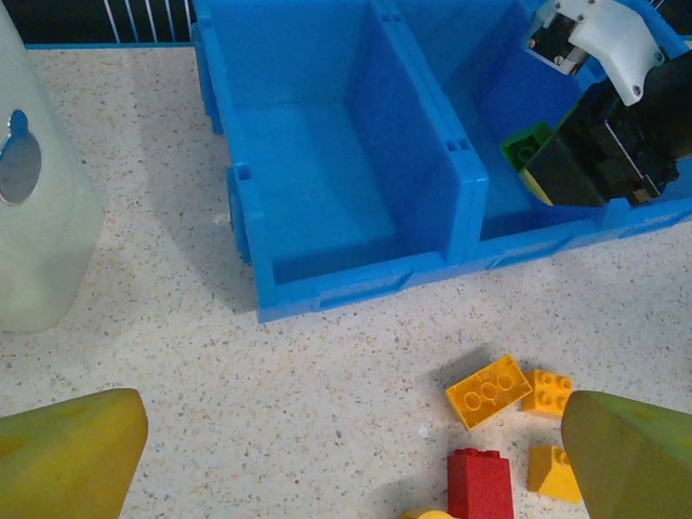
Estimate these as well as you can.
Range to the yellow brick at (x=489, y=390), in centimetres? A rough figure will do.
about 32 centimetres
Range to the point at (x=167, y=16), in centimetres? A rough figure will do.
about 43 centimetres
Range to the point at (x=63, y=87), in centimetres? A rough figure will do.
about 39 centimetres
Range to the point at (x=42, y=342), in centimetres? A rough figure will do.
about 29 centimetres
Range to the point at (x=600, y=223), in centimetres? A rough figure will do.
about 35 centimetres
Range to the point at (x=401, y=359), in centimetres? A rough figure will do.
about 33 centimetres
